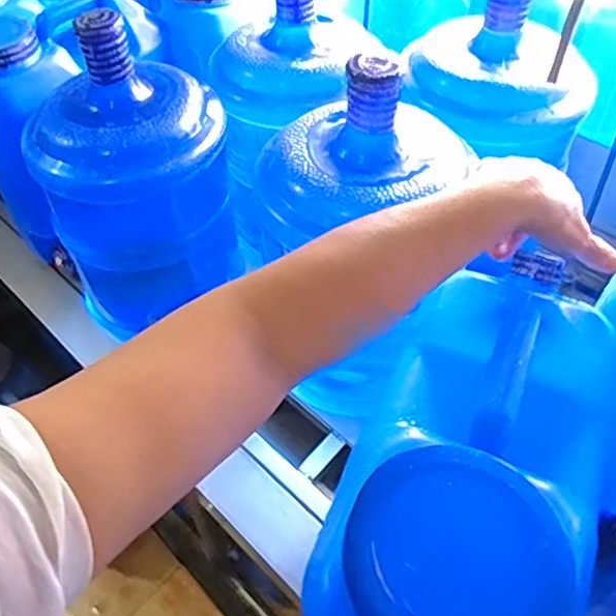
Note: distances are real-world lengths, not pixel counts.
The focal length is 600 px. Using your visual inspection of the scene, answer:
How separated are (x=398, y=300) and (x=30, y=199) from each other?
2.803 ft

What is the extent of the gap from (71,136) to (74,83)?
10.9 cm

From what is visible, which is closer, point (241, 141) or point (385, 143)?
point (385, 143)

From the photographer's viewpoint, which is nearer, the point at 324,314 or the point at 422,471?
the point at 324,314

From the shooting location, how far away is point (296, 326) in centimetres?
32.9

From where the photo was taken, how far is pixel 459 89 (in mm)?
772

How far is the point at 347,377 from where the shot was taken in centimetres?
85.6

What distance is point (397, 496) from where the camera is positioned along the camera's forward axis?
36.7cm

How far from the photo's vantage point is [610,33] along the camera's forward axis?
0.936 metres

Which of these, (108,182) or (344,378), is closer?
(108,182)

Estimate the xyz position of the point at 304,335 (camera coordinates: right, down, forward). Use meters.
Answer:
(-0.003, 0.014, 0.334)

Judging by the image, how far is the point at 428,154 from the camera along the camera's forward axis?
63.3 centimetres

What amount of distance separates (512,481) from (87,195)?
0.557 metres

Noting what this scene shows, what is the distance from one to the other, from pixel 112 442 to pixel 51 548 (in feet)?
0.140

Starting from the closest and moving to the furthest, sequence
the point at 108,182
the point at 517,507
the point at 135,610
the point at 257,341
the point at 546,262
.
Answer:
the point at 257,341
the point at 517,507
the point at 546,262
the point at 108,182
the point at 135,610

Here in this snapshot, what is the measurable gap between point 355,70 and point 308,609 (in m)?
0.455

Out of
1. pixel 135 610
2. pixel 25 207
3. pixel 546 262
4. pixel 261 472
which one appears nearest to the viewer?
pixel 546 262

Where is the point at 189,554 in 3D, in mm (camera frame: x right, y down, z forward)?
(-287, 580, 1495)

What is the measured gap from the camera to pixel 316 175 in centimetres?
61.5

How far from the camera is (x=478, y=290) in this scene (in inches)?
18.68

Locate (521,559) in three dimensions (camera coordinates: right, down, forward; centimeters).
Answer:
(11.3, 13.2, 34.3)

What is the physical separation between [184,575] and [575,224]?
49.35 inches

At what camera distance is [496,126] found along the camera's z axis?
28.73 inches
